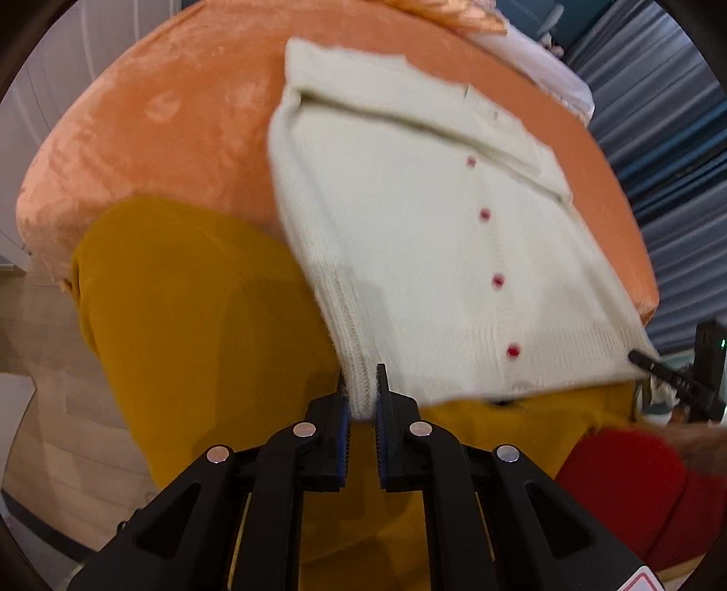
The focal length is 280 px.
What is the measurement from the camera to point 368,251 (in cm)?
22.1

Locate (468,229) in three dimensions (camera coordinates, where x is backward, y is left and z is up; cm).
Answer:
(-27.1, -10.6, 8.0)

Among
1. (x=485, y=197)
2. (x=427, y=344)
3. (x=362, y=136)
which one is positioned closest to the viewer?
(x=427, y=344)

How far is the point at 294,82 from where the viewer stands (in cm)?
23.2

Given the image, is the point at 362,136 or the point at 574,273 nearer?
the point at 362,136

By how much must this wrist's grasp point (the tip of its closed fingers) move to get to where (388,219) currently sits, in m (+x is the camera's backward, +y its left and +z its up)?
(-0.106, -0.020, 0.111)

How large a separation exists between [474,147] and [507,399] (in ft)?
1.048

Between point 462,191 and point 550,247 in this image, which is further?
point 550,247

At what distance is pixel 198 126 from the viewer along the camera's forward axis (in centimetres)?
22.1

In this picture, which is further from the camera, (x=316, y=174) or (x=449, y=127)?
(x=449, y=127)

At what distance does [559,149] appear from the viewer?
53.8 centimetres

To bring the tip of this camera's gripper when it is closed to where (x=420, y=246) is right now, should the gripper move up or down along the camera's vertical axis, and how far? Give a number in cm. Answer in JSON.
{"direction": "up", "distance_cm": 8.8}

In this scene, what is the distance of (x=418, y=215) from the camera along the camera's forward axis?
251 mm

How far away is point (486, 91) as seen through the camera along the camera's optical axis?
1.581 feet

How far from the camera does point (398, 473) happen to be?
0.210 feet

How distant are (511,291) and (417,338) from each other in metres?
0.134

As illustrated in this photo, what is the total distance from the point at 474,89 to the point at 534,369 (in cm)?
58.1

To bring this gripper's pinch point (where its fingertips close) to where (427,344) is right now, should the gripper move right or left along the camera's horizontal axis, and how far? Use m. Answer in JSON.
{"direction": "right", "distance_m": 0.048}

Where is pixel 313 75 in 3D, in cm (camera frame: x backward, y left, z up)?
(-24.3, 6.1, 27.0)

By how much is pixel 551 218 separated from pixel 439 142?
0.693ft

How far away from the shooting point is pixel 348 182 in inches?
9.18

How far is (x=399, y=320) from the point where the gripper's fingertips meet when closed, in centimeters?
8.9

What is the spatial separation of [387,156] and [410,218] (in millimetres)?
77

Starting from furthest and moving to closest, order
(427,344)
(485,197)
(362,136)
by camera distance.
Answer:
(485,197) → (362,136) → (427,344)

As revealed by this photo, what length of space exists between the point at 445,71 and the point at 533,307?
1.817ft

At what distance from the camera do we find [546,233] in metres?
0.329

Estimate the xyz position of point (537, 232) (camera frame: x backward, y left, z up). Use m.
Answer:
(-0.320, -0.232, 0.100)
